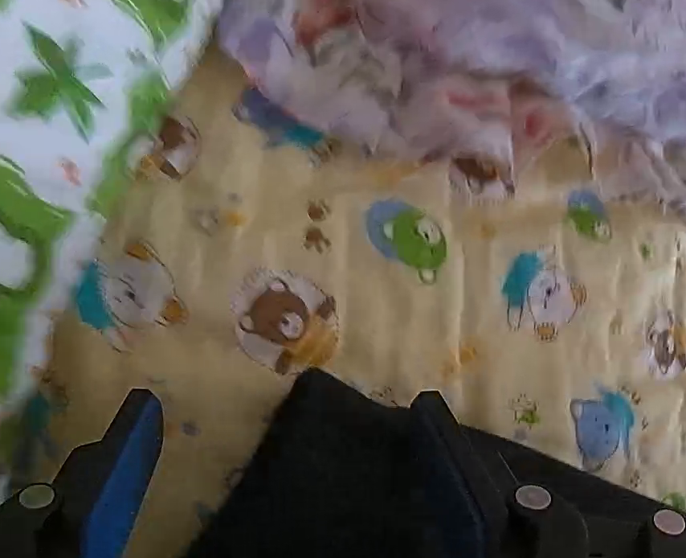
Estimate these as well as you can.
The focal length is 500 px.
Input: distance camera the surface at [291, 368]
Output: 5.5 in
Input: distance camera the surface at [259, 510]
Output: 4.7 in
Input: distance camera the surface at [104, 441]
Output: 3.4 in
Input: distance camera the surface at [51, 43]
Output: 3.3 in
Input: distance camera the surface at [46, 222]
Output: 3.5 in
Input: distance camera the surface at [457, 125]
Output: 6.6 in
